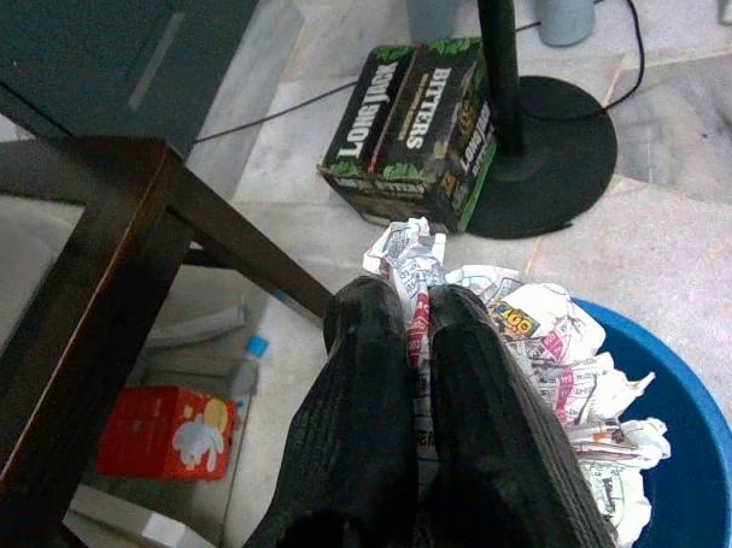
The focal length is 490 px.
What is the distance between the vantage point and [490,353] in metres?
0.066

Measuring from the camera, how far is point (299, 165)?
0.883 meters

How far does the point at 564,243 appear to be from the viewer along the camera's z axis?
0.666 meters

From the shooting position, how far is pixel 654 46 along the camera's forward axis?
73.6cm

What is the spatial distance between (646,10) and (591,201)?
0.354m

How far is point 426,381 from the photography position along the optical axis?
0.075m

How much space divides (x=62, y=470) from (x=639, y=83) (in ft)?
2.740

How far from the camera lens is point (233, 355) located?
2.563 ft

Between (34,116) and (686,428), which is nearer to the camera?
(686,428)

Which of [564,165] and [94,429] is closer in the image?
[94,429]

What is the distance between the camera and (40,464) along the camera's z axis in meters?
0.314

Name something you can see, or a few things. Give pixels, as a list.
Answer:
- bucket [694, 472]

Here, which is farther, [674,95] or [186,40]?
[186,40]

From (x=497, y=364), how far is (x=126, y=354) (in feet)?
1.197

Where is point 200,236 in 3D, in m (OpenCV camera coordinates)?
(-0.144, -0.032, 0.426)

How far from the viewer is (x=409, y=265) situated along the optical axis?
96 mm

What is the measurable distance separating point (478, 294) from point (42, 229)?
38.3cm

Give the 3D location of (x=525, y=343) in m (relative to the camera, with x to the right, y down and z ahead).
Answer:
(0.032, 0.014, 0.098)
